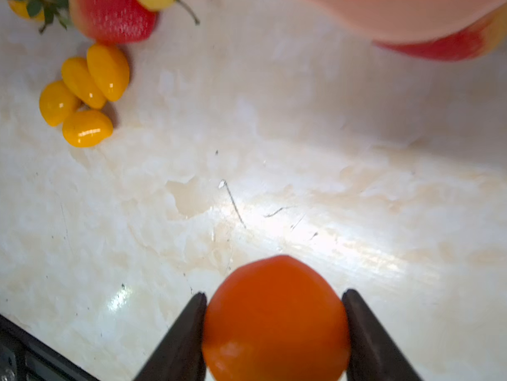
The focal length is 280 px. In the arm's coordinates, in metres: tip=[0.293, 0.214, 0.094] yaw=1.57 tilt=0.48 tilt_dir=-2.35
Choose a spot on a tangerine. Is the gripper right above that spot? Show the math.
Tangerine: at (276, 332)
Where the gripper would land: (279, 310)
Offset right in the image ≈ 0.007 m
Offset up in the image ≈ 0.010 m (measured in the arm's xy plane; from this camera angle, the point appears below the landing spot)
Image right, in the arm's axes = (cos(yaw), sin(yaw)) = (cos(1.57), sin(1.57)) = (0.001, 1.000)
Image up, in the arm's axes = (-sin(yaw), cos(yaw)) = (-1.000, 0.001)
Move = offset right × image right + offset up × image up = 0.007 × (0.001, 1.000) + 0.010 × (-1.000, 0.001) = (-0.010, 0.007) m
New position = tip + move = (0.293, 0.214) + (-0.010, 0.007) = (0.283, 0.221) m
Distance to move = √((-0.010)² + 0.007²) = 0.012 m
Lined up (within 0.02 m)? 0.012 < 0.02, so yes
